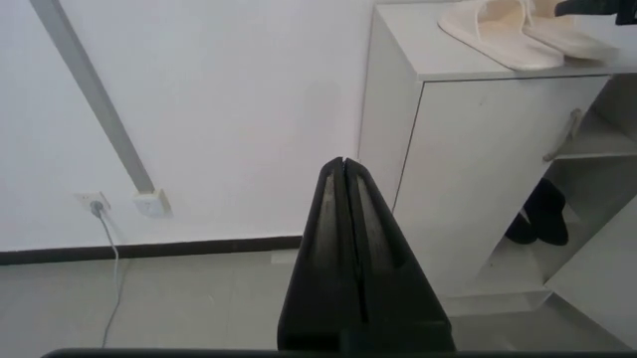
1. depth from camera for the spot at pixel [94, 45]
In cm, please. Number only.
53.2
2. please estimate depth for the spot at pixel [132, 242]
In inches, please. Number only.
33.8
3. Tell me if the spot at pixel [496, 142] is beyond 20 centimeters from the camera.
yes
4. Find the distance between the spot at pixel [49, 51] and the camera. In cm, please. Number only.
52.7
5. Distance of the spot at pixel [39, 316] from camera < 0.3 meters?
no
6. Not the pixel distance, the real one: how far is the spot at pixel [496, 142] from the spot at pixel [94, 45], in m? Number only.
0.645
